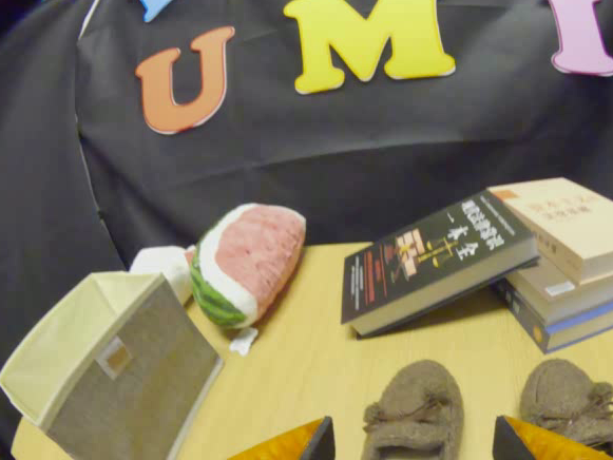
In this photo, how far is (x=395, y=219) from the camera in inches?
29.74

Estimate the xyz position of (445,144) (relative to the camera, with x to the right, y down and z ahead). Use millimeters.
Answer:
(279, -217, 659)

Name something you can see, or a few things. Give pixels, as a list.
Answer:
- storage box (107, 382)

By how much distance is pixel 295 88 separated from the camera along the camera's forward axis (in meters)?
0.728

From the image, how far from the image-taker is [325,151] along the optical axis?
75.4cm

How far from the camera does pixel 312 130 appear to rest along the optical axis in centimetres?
74.8

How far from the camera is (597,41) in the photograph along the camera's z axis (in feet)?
1.398

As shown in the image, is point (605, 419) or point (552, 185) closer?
point (605, 419)

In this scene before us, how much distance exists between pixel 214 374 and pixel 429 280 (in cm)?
33.3

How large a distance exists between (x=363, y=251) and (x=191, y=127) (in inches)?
24.95

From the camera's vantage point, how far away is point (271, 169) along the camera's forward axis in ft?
2.667

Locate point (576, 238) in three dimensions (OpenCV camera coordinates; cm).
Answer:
(29.6, 0.3, 29.3)

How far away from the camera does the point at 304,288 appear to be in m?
0.612

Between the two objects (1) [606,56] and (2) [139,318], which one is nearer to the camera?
(2) [139,318]

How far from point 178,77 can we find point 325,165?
54.9 cm

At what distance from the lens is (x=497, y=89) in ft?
1.892

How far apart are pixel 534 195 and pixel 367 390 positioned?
412mm

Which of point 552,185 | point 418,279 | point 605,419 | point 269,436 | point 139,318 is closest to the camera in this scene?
point 605,419
